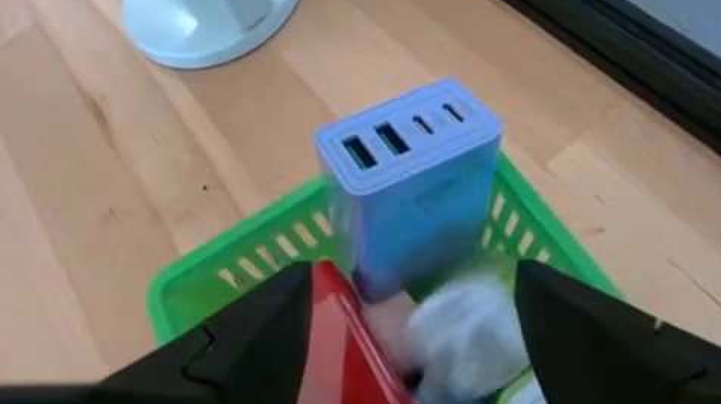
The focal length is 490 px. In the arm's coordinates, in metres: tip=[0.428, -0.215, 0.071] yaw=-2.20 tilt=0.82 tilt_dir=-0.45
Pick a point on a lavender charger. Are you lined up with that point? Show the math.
Lavender charger: pixel (411, 177)
Spot straight below the gripper: (433, 313)
Gap right in the picture ≈ -0.002 m
Gap up in the picture ≈ 0.026 m
Picture right, in the arm's axes = (cos(yaw), sin(yaw)) = (cos(-2.20), sin(-2.20)) = (-0.589, -0.808)
Picture up, in the arm's axes = (-sin(yaw), cos(yaw)) = (0.808, -0.589)
Move = gap right * picture right + gap up * picture up = -0.002 * (-0.589, -0.808) + 0.026 * (0.808, -0.589) = (0.022, -0.014) m
New position = tip + move = (0.428, -0.215) + (0.022, -0.014) = (0.450, -0.229) m
Distance to move = sqrt(0.022^2 + (-0.014)^2) = 0.026 m
Lined up (within 0.02 m)? 0.026 >= 0.02, so no
